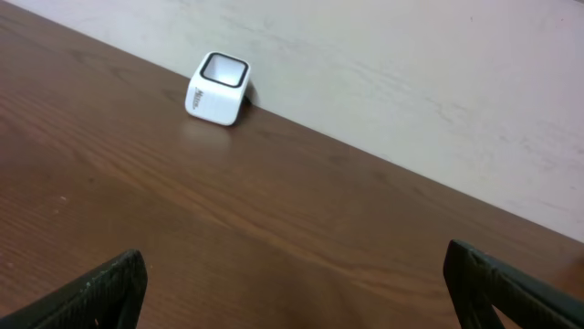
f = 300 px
Give me the depth of the pale wall seen at <411, 82>. Measure in metres. Answer in JSON. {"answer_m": 0.531}
